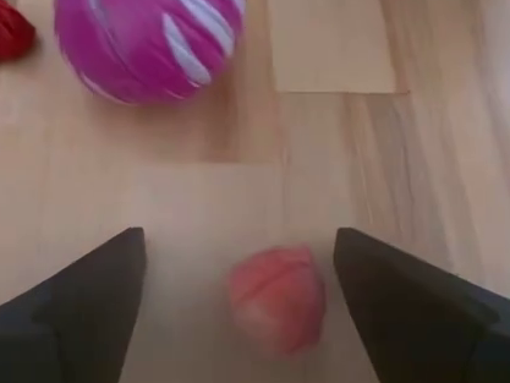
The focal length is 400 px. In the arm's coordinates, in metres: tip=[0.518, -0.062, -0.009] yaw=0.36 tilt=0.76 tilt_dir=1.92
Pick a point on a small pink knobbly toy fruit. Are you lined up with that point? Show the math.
Small pink knobbly toy fruit: at (275, 299)
Where the gripper would land if it went straight down: (248, 240)
Offset right in the image ~ 0.005 m
Offset up in the image ~ -0.017 m
Image right, in the arm's axes = (cos(yaw), sin(yaw)) = (cos(0.36), sin(0.36)) = (0.936, 0.352)
Image up, in the arm's axes = (-sin(yaw), cos(yaw)) = (-0.352, 0.936)
Move = offset right * image right + offset up * image up = 0.005 * (0.936, 0.352) + (-0.017) * (-0.352, 0.936) = (0.011, -0.014) m
Goal = tip + move = (0.518, -0.062) + (0.011, -0.014) = (0.529, -0.076) m
Length of the move = sqrt(0.011**2 + (-0.014)**2) = 0.018 m
Lined up (within 0.02 m)? 0.018 < 0.02, so yes
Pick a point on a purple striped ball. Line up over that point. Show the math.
Purple striped ball: at (147, 17)
Where the gripper would land if it went straight down: (248, 240)
Offset right in the image ~ -0.026 m
Offset up in the image ~ 0.043 m
Image right, in the arm's axes = (cos(yaw), sin(yaw)) = (cos(0.36), sin(0.36)) = (0.936, 0.352)
Image up, in the arm's axes = (-sin(yaw), cos(yaw)) = (-0.352, 0.936)
Move = offset right * image right + offset up * image up = -0.026 * (0.936, 0.352) + 0.043 * (-0.352, 0.936) = (-0.039, 0.031) m
Goal = tip + move = (0.518, -0.062) + (-0.039, 0.031) = (0.479, -0.031) m
Length of the move = sqrt((-0.039)**2 + 0.031**2) = 0.050 m
Lined up before moving (within 0.02 m)? 0.050 >= 0.02, so no
